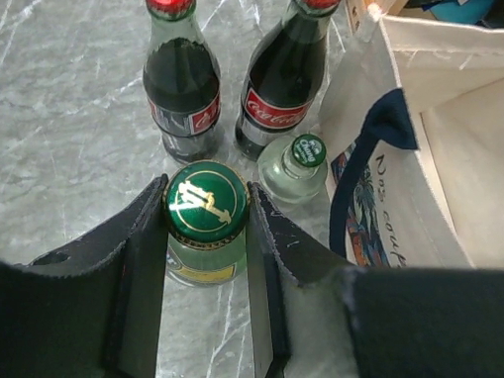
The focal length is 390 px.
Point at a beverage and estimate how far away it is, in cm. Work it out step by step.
Position in the image: (180, 76)
Endpoints: (145, 64), (216, 63)
Apparent span = √((216 - 145)² + (64 - 63)²) = 71 px
True span ≈ 5.1 cm
Depth = focal length · true span / apparent span = 390 · 5.1 / 71 = 28.0 cm
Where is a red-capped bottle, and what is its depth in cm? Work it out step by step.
Position in the image: (285, 71)
Endpoints: (254, 49), (324, 70)
Apparent span = √((324 - 254)² + (70 - 49)²) = 73 px
True span ≈ 5.3 cm
Depth = focal length · true span / apparent span = 390 · 5.3 / 73 = 28.3 cm
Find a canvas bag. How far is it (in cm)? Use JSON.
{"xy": [447, 192], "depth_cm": 46.0}
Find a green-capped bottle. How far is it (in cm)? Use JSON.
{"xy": [206, 197], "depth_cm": 12.7}
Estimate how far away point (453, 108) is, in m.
0.416
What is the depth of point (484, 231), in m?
0.422
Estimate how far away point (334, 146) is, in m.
0.417
